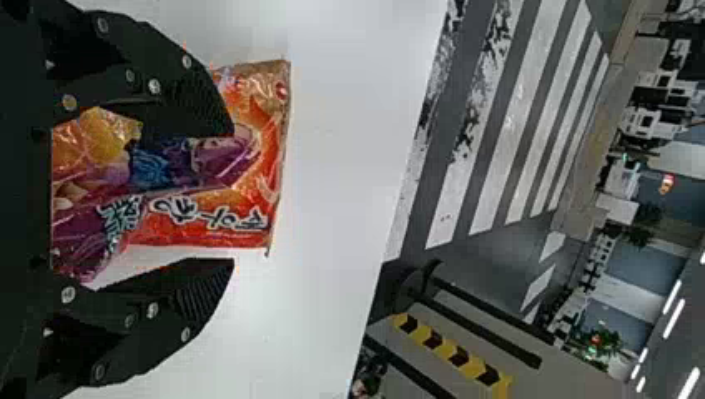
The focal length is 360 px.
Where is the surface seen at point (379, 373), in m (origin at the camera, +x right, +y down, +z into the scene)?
(0.188, 1.213, 2.480)

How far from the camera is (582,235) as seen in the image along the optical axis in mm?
5532

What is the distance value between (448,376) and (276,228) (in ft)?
7.450

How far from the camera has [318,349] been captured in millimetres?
540

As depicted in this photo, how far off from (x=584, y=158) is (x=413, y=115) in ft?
20.800

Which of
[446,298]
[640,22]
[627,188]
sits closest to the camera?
[446,298]

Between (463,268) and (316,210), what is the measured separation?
305.9 centimetres

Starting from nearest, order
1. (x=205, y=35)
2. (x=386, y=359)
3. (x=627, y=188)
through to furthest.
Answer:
(x=205, y=35) < (x=386, y=359) < (x=627, y=188)

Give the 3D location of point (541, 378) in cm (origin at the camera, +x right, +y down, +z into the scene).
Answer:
(113.2, 108.6, 214.7)

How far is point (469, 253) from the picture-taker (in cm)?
325.0

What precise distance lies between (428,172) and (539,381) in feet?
4.621

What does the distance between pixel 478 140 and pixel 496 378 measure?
154.1 centimetres

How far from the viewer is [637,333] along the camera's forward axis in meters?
10.120

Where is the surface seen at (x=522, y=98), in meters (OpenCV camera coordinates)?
(1.410, -0.821, 2.972)

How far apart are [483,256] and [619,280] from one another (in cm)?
974.9

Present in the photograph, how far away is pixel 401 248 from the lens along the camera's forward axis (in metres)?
2.250

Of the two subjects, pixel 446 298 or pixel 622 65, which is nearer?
pixel 446 298

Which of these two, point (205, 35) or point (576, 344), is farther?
point (576, 344)

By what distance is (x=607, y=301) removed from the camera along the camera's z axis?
34.857ft

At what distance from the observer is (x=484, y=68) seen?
2.282 m

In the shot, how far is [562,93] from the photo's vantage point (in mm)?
3805

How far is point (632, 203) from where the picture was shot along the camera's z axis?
816.7 centimetres

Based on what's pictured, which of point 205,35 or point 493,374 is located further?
point 493,374
